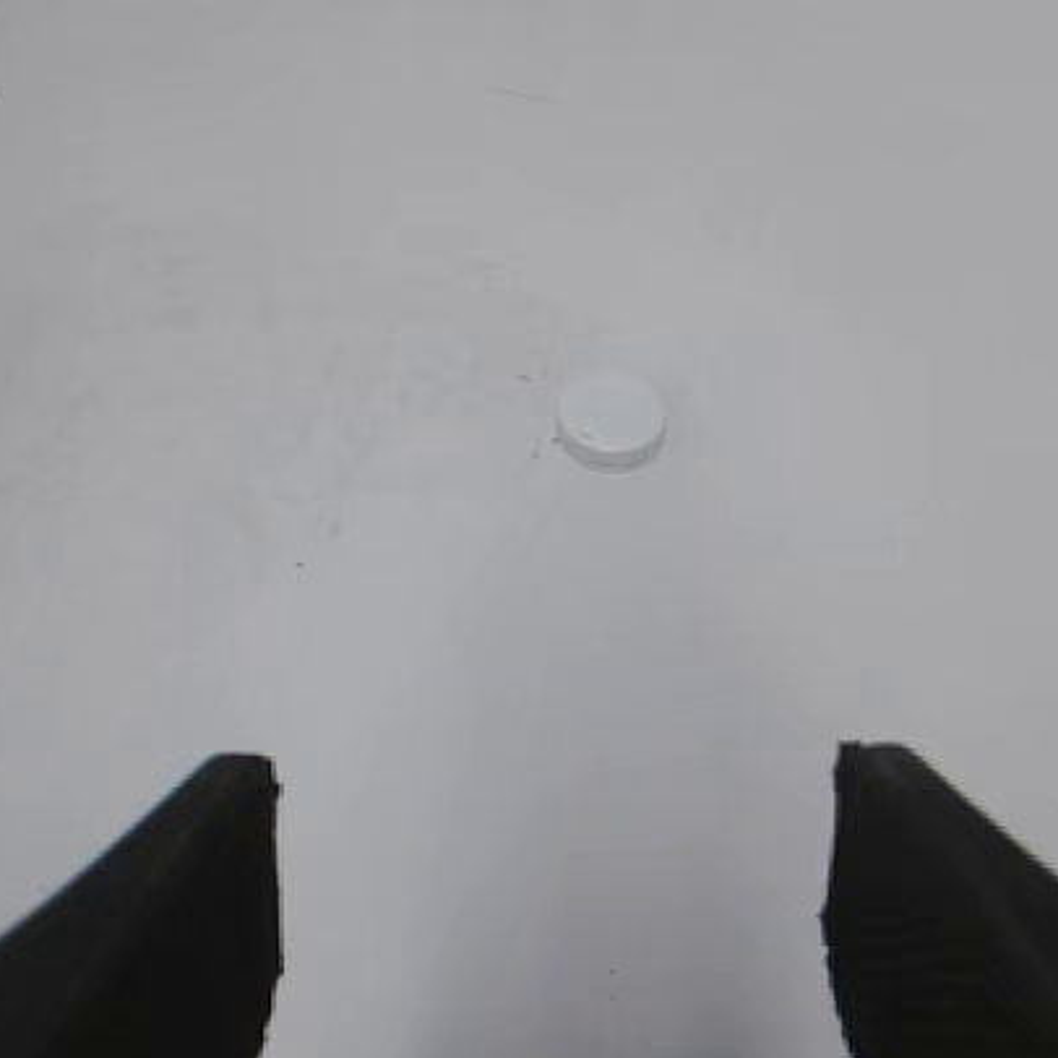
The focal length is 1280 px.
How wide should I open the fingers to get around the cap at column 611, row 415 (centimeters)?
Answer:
4.0
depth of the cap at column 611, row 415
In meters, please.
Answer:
0.468
